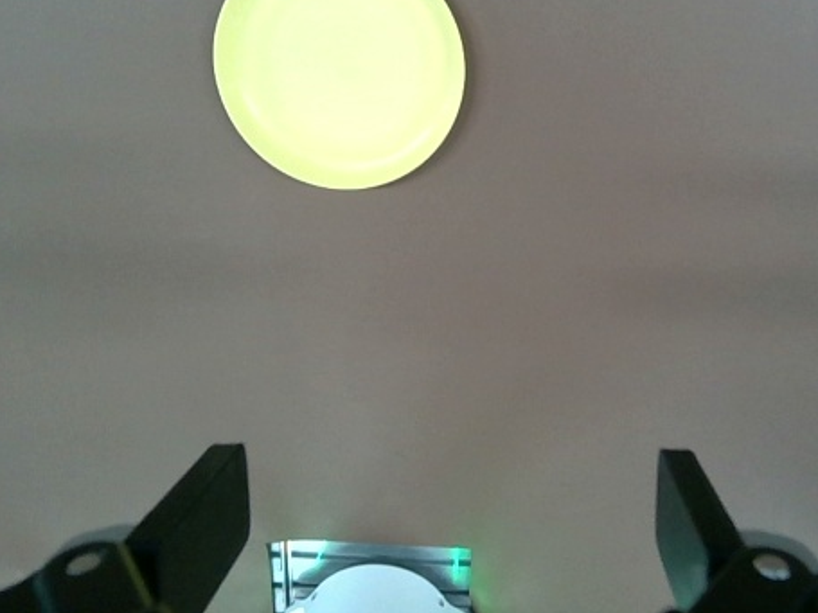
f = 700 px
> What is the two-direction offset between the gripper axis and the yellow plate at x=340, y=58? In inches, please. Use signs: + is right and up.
[-4.4, 5.3]
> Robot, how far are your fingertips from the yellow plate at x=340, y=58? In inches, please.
16.5
